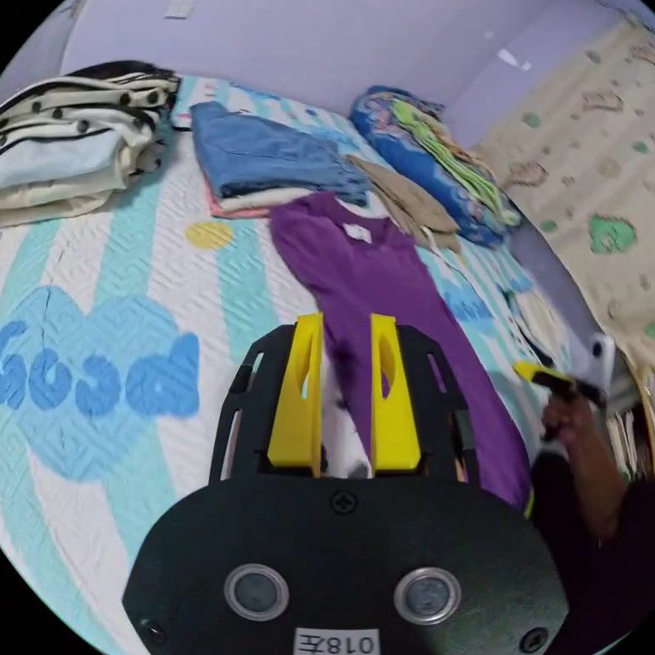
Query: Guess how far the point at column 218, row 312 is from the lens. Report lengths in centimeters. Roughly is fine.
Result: Close to 22 cm.
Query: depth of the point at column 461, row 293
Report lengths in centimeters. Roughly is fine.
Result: Depth: 52 cm.
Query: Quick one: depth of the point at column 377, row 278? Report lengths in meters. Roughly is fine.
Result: The point at column 377, row 278 sits about 0.36 m away.
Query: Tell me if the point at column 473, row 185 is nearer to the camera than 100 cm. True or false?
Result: True.
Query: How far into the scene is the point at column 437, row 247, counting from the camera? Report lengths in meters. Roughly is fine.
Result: I'd estimate 0.55 m.
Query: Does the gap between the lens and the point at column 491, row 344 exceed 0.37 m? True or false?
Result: True.
